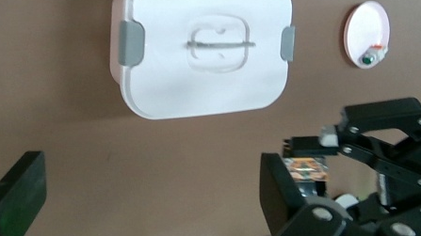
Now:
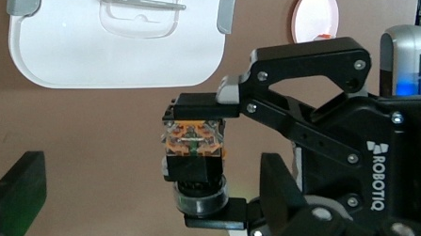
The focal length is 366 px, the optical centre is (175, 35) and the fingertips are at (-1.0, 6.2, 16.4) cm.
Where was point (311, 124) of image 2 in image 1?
[390, 159]
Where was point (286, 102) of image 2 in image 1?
[370, 143]
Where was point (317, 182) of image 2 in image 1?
[396, 197]
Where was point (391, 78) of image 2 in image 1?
out of view
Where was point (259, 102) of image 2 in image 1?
[352, 146]
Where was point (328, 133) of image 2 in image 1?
[402, 165]
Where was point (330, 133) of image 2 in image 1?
[404, 165]
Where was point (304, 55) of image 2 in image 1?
[382, 115]
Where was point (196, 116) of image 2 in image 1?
[307, 155]
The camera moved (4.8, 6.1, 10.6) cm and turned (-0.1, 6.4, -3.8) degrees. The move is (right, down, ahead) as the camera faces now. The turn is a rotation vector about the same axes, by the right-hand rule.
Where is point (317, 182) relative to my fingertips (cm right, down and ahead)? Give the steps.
In image 1: (396, 197)
Lens distortion: too large to triangulate
Depth ≈ 19.6 cm
Right of the camera ≈ 7.7 cm
Down from the camera ≈ 8.0 cm
From the fingertips = (right, down, depth) − fingertips = (7.7, 8.0, 19.6) − (-1.0, 6.2, 16.4) = (8.7, 1.8, 3.2) cm
If I closed now, would that point be between the fingertips? no
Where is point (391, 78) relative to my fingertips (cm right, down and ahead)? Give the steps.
In image 1: out of view, so can't triangulate
Depth ≈ 25.5 cm
Right of the camera ≈ 15.2 cm
Down from the camera ≈ 3.1 cm
From the fingertips = (right, down, depth) − fingertips = (15.2, 3.1, 25.5) − (-1.0, 6.2, 16.4) = (16.2, -3.1, 9.1) cm
If I closed now, would that point be between the fingertips? no
